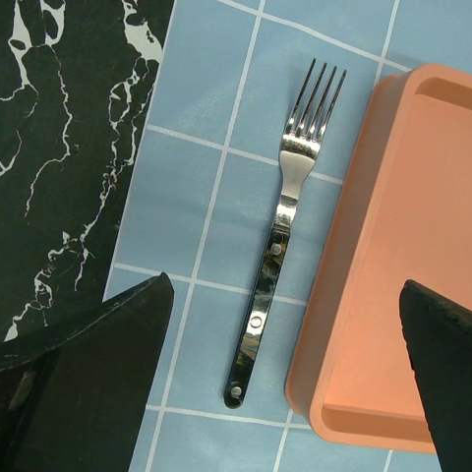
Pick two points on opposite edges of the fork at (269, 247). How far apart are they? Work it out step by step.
Actual span ~ 20.9 cm
Endpoints: (224, 391), (327, 64)
Span in the image = sqrt((327 - 224)**2 + (391 - 64)**2) = 343 px
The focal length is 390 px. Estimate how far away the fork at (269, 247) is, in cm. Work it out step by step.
Depth = focal length * actual span / span in the image = 390 * 20.9 / 343 = 23.8 cm
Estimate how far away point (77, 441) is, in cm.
8.5
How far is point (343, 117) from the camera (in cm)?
24.2
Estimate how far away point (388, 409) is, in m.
0.252
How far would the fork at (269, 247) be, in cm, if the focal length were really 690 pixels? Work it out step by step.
Depth = focal length * actual span / span in the image = 690 * 20.9 / 343 = 42.0 cm
